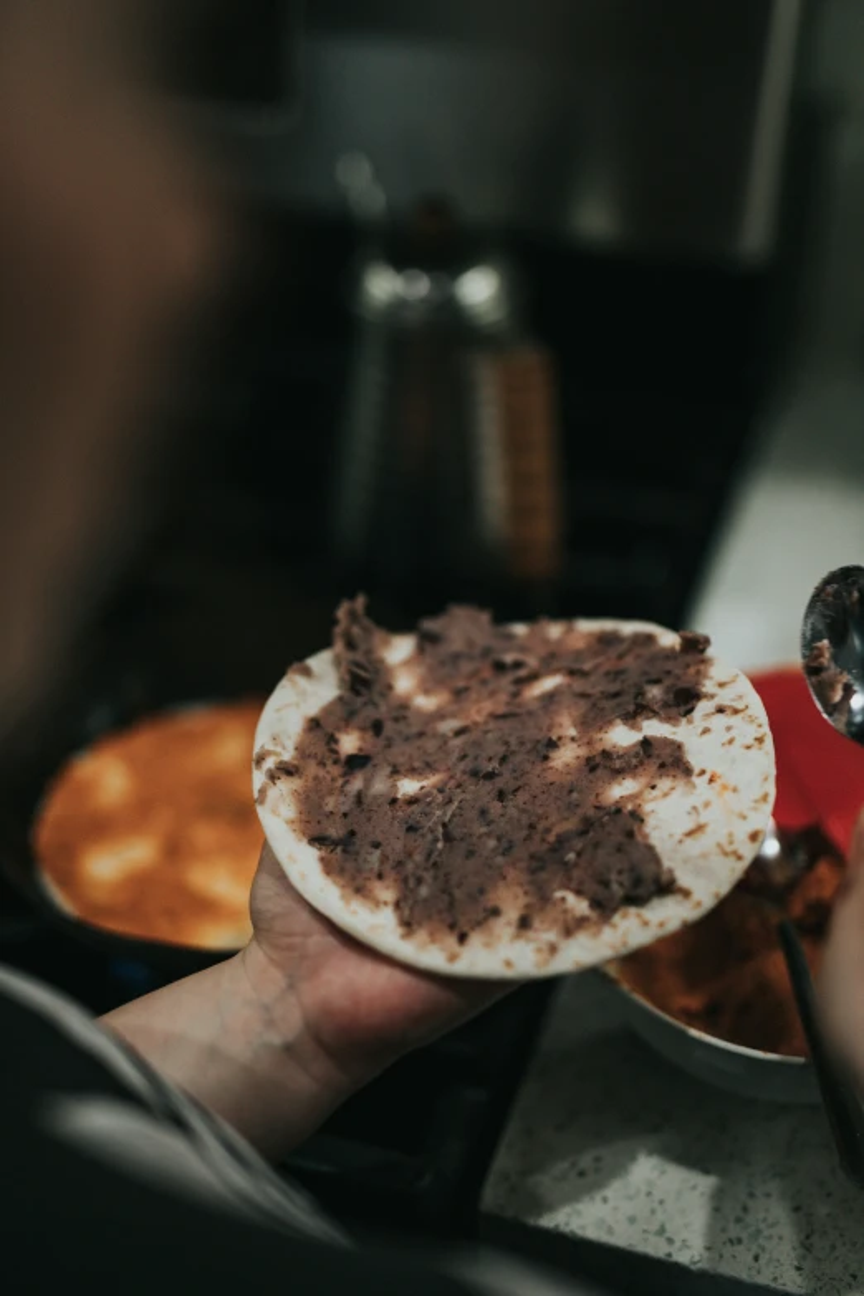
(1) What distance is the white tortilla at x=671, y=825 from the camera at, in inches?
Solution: 23 in
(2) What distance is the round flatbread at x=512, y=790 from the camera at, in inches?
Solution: 24 in
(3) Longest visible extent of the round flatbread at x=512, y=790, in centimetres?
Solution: 16 cm
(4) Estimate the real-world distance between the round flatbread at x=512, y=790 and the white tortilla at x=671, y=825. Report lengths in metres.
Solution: 0.05 m
